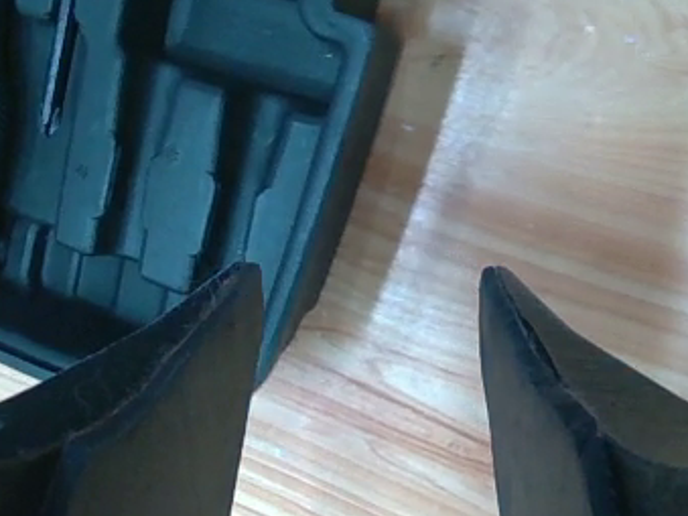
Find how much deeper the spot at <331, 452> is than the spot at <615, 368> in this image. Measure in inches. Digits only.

5

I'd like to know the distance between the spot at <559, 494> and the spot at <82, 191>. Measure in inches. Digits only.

6

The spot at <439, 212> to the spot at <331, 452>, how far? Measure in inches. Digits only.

3

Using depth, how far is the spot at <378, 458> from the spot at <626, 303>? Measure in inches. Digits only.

3

